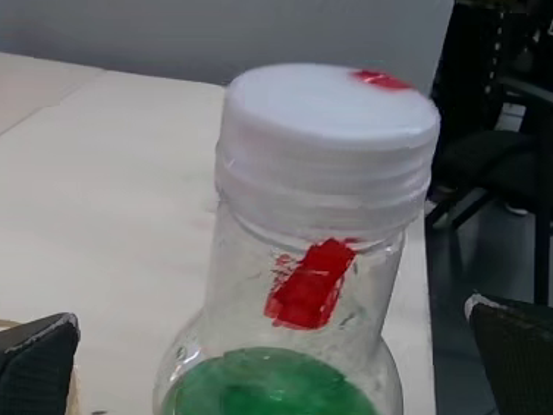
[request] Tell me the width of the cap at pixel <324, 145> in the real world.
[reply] 37 mm
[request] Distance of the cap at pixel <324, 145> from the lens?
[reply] 91 mm
